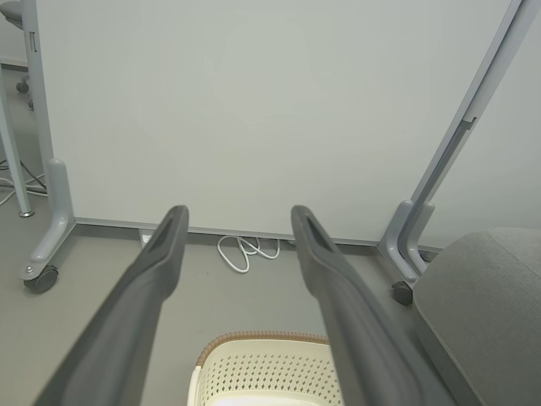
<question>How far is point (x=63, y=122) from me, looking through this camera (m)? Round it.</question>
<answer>0.56 metres</answer>
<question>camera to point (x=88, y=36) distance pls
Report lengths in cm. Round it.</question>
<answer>49 centimetres</answer>
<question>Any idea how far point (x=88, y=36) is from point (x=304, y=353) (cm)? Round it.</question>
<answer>72 centimetres</answer>
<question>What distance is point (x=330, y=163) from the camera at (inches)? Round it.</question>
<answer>29 inches</answer>
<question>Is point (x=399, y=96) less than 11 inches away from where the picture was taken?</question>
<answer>No</answer>
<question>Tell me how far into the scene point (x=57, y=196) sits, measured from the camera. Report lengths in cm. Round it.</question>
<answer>63 centimetres</answer>
